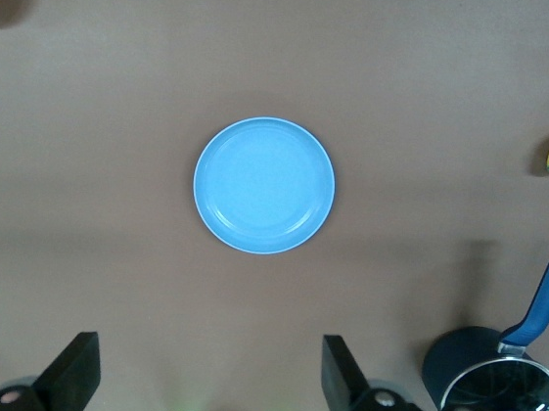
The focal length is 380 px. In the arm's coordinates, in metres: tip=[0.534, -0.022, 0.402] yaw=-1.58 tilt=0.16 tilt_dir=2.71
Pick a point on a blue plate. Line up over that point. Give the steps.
Blue plate: at (263, 179)
Where the gripper would land: (246, 176)
Error right in the picture ≈ 0.024 m
Error up in the picture ≈ -0.004 m
Picture right, in the arm's axes = (cos(yaw), sin(yaw)) = (cos(-1.58), sin(-1.58)) = (-0.009, -1.000)
Picture up, in the arm's axes = (-sin(yaw), cos(yaw)) = (1.000, -0.009)
Move = error right × picture right + error up × picture up = 0.024 × (-0.009, -1.000) + (-0.004) × (1.000, -0.009) = (-0.004, -0.024) m
New position = tip + move = (0.534, -0.022) + (-0.004, -0.024) = (0.530, -0.046) m
Distance to move = √((-0.004)² + (-0.024)²) = 0.024 m
Already lined up (within 0.02 m)? 0.024 ≥ 0.02, so no
